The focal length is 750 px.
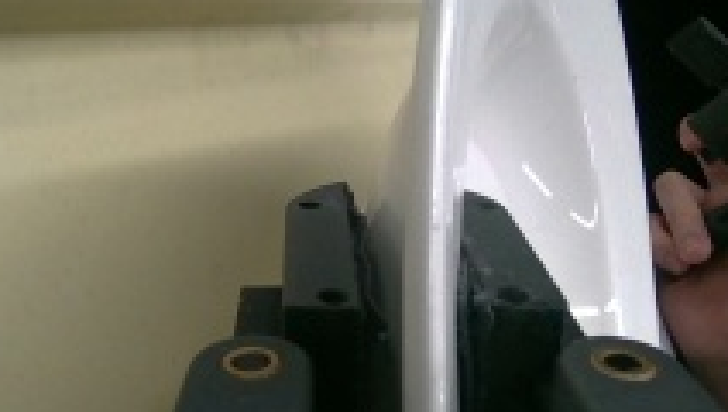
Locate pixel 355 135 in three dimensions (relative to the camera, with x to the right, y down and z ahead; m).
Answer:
(-0.003, -0.021, 0.223)

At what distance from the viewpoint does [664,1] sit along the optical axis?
1.097 m

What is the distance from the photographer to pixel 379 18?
263mm

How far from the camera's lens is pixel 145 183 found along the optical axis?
0.472ft

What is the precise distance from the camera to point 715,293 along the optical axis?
0.457 meters

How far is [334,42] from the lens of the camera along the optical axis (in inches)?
9.12

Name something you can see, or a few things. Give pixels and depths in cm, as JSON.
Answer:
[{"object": "plate", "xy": [520, 87], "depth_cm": 19.3}]

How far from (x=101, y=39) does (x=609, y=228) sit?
0.467 ft

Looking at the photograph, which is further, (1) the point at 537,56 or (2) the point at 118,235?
(1) the point at 537,56

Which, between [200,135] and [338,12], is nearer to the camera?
[200,135]

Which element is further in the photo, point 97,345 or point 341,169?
point 341,169

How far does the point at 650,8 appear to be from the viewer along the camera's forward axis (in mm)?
1104

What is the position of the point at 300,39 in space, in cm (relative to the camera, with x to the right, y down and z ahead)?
(-1.9, -4.8, 21.4)

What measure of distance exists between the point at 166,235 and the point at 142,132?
0.072ft

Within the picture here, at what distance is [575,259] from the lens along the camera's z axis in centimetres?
20.4

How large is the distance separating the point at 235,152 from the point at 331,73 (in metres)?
0.062

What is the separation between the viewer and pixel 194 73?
168 millimetres

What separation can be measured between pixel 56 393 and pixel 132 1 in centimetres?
8.0
